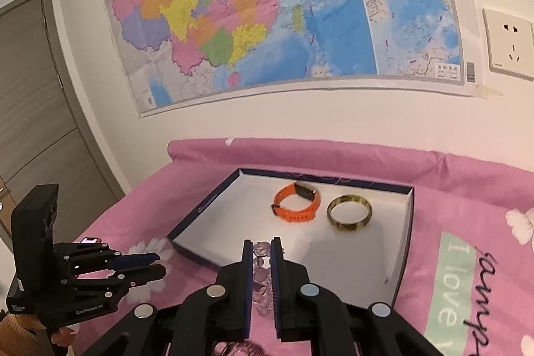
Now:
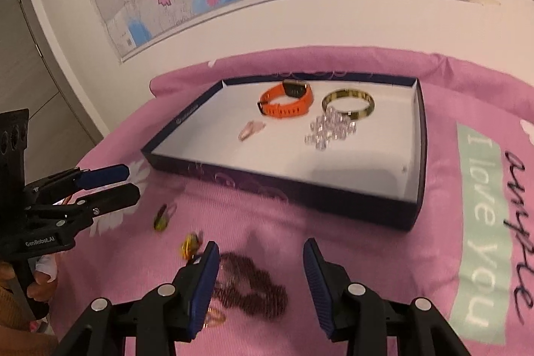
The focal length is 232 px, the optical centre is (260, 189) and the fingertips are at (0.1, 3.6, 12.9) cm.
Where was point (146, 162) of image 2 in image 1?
[169, 244]
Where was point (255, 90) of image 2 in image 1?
[270, 185]
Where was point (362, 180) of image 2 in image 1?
[350, 292]
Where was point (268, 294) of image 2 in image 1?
out of view
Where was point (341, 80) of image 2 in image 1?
[346, 185]
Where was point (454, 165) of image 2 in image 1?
[430, 274]
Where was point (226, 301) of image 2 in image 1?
out of view
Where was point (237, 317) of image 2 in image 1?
out of view
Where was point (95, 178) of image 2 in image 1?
[127, 262]
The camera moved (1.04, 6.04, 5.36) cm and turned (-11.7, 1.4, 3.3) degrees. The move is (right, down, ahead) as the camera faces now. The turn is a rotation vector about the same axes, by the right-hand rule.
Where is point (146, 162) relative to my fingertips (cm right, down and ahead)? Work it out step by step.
In image 1: (169, 244)
Lens distortion: too large to triangulate
Depth ≈ 30.0 cm
Right of the camera ≈ -16.1 cm
Down from the camera ≈ -3.8 cm
From the fingertips = (right, down, depth) − fingertips = (-16.1, -3.8, 30.0) − (0.1, 3.6, 12.9) = (-16.2, -7.4, 17.1) cm
Would the fingertips close on that exact spot? no
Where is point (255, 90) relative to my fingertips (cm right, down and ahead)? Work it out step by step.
In image 1: (270, 185)
Lens distortion: too large to triangulate
Depth ≈ 32.4 cm
Right of the camera ≈ -0.7 cm
Down from the camera ≈ -14.8 cm
From the fingertips = (right, down, depth) − fingertips = (-0.7, -14.8, 32.4) − (0.1, 3.6, 12.9) = (-0.8, -18.4, 19.5) cm
Would the fingertips close on that exact spot? no
